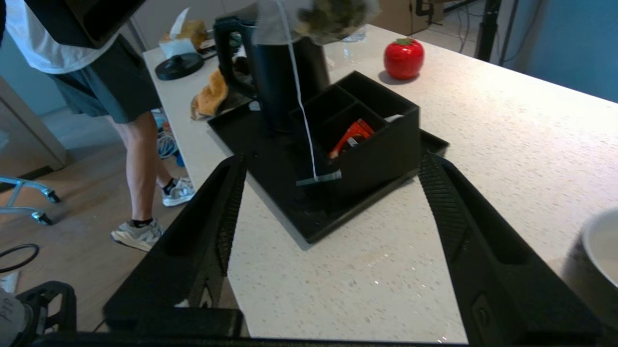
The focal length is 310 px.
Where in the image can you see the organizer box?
[367,130]

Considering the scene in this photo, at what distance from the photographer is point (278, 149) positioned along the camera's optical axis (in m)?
0.525

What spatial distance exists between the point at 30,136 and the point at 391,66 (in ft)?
8.066

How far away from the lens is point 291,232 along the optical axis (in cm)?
39.1

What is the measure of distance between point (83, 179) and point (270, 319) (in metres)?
2.377

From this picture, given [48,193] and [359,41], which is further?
[48,193]

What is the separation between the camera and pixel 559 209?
34.2 cm

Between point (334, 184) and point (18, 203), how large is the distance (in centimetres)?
263.5

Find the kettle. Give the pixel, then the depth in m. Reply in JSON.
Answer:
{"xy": [285, 72], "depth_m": 0.470}

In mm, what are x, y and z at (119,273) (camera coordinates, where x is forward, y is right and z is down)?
(1426, -888, 461)

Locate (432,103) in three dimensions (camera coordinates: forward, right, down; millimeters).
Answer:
(538, 206, -120)

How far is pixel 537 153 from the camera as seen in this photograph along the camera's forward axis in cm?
41.0

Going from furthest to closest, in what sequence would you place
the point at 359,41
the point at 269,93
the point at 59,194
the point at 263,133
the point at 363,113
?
the point at 59,194 → the point at 359,41 → the point at 263,133 → the point at 269,93 → the point at 363,113

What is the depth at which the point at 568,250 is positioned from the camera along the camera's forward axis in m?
0.307

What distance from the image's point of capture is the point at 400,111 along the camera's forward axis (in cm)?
37.7

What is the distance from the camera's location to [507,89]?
528 millimetres

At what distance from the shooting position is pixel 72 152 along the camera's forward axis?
2486 mm

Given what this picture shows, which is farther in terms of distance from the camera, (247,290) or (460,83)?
(460,83)

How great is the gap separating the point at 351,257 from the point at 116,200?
1935 millimetres

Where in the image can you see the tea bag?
[333, 14]
